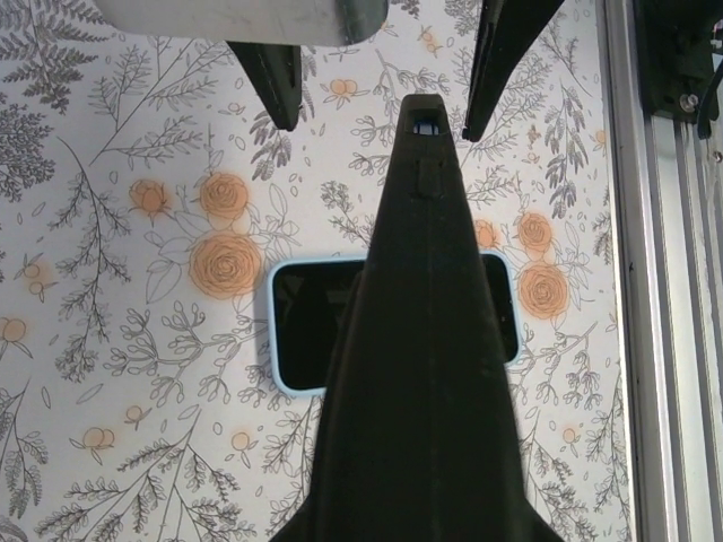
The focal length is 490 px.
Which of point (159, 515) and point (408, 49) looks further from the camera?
point (408, 49)

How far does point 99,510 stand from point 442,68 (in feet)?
1.08

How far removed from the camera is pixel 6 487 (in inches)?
9.53

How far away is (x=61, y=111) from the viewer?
0.28 meters

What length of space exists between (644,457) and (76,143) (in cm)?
40.1

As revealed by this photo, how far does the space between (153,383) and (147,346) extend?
0.02 metres

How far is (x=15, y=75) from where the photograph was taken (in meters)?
0.28

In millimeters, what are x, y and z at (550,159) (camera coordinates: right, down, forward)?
(138, -81, 344)

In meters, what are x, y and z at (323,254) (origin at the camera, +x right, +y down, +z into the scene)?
(-0.022, -0.010, 0.295)

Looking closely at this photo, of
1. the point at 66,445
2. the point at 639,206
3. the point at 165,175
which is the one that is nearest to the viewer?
the point at 66,445

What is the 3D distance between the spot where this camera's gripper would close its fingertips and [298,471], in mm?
194

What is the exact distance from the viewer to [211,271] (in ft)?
0.92

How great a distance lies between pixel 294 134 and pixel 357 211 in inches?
2.41

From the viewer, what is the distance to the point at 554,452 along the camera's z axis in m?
0.30

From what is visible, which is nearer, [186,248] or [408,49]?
[186,248]

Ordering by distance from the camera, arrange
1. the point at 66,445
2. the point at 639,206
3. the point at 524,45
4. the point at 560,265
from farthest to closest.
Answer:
the point at 639,206, the point at 560,265, the point at 66,445, the point at 524,45

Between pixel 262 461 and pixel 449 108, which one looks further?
pixel 449 108

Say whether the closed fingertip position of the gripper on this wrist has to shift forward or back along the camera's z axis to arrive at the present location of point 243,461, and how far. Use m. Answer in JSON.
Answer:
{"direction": "forward", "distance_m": 0.170}

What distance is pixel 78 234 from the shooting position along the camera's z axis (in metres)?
0.27

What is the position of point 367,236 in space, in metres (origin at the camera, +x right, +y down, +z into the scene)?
(0.005, -0.021, 0.303)

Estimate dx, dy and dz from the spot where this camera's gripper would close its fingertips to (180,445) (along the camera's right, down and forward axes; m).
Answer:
(-0.103, 0.056, 0.165)

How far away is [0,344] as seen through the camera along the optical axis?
0.25 m

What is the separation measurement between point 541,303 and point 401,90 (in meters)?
0.17

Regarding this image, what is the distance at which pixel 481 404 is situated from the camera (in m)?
0.04

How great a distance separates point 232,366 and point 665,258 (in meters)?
0.31

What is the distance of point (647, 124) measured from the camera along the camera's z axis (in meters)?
0.37

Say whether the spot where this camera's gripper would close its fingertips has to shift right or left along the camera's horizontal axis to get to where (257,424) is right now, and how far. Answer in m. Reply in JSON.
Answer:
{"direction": "left", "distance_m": 0.066}
